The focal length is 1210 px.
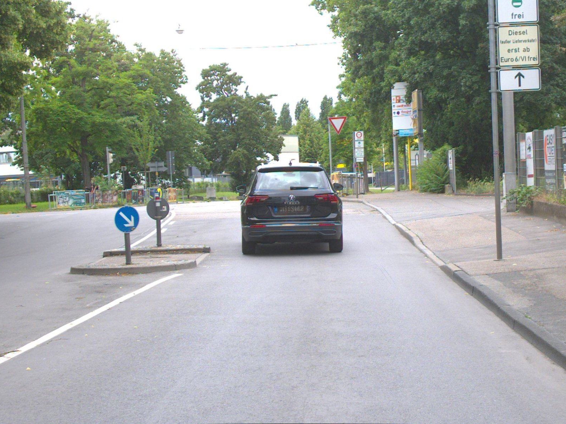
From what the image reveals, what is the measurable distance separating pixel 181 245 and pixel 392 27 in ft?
108

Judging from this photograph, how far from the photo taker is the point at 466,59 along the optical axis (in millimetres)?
43265

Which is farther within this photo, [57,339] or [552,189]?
[552,189]

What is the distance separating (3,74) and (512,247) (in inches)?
1002

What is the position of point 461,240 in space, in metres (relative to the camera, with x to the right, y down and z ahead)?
(3.34, 0.53, 22.69)

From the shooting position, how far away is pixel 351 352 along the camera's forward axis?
10.4 metres

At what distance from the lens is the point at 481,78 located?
42154 mm

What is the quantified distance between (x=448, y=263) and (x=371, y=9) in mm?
37284

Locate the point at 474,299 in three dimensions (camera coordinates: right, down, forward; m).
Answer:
(2.30, 1.04, 14.54)

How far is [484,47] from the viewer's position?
43810mm

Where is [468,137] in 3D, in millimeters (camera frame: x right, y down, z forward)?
(7257, -2874, 47219)

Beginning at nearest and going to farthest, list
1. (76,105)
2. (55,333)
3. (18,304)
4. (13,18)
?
(55,333) → (18,304) → (13,18) → (76,105)

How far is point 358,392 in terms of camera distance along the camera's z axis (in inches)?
338

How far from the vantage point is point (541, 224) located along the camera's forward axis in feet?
79.0

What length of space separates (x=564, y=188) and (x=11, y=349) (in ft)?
51.8

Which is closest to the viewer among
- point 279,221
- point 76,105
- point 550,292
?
point 550,292

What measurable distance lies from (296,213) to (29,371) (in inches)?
437

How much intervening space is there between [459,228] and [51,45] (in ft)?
48.1

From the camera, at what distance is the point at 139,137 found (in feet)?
245

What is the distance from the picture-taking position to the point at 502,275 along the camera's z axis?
52.1 ft

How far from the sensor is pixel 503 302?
13.1 meters

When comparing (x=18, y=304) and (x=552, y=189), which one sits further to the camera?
(x=552, y=189)

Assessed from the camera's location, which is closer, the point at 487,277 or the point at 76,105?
the point at 487,277
